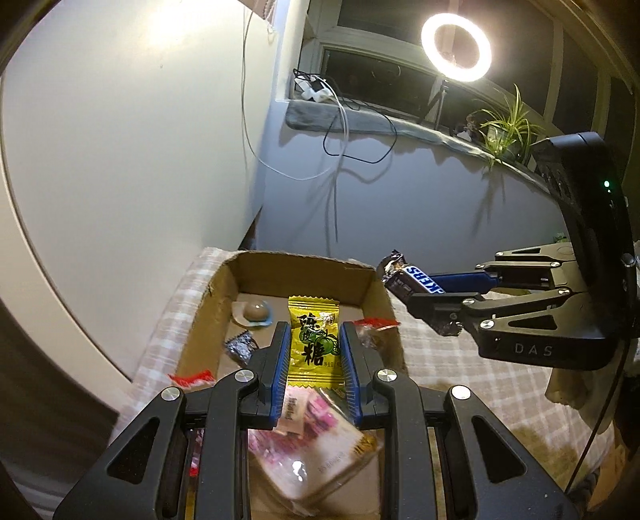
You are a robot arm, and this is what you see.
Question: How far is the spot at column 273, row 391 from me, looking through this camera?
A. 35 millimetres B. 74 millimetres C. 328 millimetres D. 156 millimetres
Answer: B

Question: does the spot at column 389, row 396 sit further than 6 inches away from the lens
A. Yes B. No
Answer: B

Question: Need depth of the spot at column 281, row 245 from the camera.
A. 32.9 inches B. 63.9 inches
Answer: A

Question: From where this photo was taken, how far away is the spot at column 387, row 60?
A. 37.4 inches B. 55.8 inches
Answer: A

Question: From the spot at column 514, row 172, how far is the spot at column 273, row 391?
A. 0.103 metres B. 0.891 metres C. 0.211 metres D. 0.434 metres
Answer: B

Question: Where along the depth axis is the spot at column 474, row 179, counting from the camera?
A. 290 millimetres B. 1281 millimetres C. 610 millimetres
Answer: C

